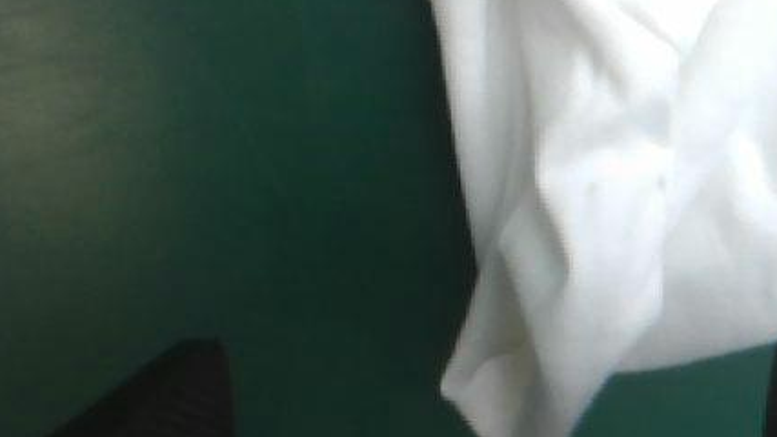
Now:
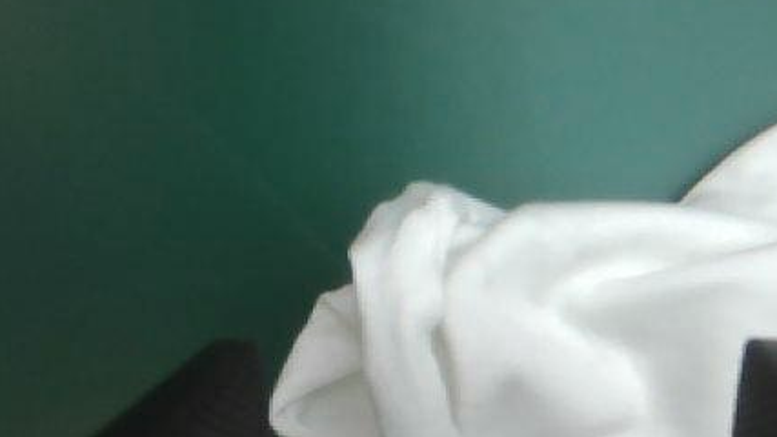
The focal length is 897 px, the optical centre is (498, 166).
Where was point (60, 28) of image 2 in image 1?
out of view
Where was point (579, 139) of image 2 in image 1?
out of view
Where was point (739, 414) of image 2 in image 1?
on the gripper
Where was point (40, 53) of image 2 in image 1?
out of view
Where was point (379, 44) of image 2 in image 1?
out of view
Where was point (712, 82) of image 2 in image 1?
out of view
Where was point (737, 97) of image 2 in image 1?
out of view
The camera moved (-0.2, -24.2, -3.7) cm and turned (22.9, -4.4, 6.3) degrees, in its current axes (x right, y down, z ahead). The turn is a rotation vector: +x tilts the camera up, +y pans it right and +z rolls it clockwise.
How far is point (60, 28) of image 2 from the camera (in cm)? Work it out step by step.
Same point in image 1: out of view, so can't triangulate
Depth ≈ 21.2 cm
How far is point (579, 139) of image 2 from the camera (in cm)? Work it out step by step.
Same point in image 1: out of view, so can't triangulate
Depth ≈ 21.1 cm
